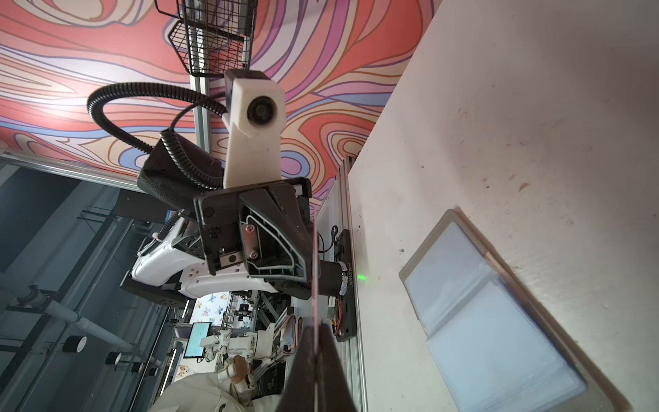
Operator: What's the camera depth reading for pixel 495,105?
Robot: Around 21.8cm.
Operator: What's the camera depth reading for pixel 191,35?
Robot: Around 40.3cm.
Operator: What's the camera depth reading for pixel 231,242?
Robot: Around 19.8cm.
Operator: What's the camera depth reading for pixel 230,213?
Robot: Around 17.6cm.
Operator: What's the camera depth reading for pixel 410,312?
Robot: Around 27.5cm.
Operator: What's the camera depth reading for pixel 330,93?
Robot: Around 51.1cm.
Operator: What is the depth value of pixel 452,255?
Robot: Around 22.7cm.
